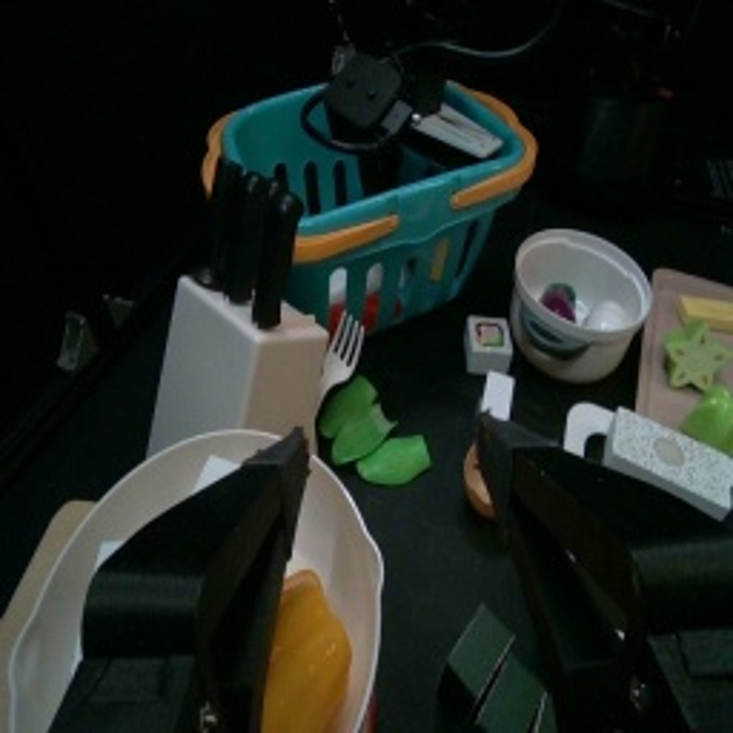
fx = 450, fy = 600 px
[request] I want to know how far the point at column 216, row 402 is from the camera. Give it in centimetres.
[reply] Approx. 25.3 cm
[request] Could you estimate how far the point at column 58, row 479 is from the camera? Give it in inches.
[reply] Approx. 12.9 in
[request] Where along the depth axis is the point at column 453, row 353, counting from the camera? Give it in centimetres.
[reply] Approx. 40.0 cm
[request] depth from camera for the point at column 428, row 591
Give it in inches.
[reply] Approx. 11.2 in
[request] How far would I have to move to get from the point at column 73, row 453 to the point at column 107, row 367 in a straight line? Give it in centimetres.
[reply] Approx. 6.8 cm
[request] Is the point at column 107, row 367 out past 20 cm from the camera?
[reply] Yes
